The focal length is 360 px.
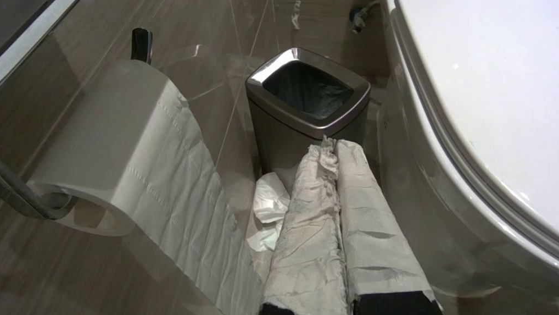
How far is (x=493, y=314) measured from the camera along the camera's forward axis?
0.652 meters

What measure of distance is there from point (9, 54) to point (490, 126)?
1.449 ft

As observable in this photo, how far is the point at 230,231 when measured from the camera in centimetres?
39.2

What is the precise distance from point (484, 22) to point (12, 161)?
59.5cm

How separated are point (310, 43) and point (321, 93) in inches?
14.44

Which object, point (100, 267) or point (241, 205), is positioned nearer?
point (100, 267)

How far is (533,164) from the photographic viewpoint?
36.9 cm

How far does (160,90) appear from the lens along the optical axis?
25.5 cm

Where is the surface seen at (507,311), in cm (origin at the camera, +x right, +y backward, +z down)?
(45.0, -65.5, 30.4)

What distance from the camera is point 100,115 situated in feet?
0.745

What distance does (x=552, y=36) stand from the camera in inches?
19.37

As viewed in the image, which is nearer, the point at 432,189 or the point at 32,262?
the point at 32,262

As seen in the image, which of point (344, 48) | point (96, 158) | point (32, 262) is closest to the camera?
point (96, 158)

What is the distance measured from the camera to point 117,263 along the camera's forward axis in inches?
14.32

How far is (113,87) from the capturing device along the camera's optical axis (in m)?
0.242

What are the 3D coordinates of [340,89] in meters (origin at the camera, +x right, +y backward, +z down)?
(0.130, -0.747, -0.141)

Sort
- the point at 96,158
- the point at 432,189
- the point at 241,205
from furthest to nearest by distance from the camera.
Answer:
1. the point at 241,205
2. the point at 432,189
3. the point at 96,158

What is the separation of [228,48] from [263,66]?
0.112 meters

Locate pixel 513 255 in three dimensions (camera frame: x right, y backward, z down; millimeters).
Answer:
(258, -368, 107)

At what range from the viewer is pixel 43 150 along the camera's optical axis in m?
0.275

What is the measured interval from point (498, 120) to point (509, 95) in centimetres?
4.7

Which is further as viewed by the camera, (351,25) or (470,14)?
(351,25)

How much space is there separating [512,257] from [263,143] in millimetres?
554
